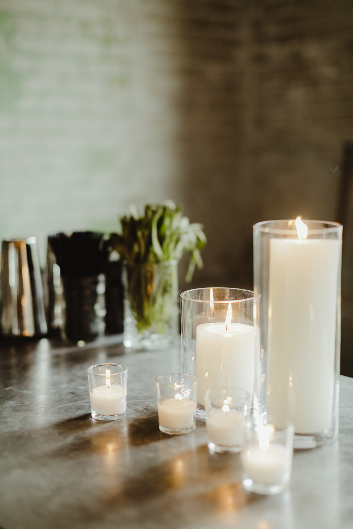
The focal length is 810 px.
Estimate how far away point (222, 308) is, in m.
1.00
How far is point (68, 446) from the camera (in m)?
0.95
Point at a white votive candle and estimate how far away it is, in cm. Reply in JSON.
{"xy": [267, 464], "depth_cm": 83.3}
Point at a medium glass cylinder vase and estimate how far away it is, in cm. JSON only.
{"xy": [299, 325], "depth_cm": 90.8}
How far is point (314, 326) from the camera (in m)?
0.91
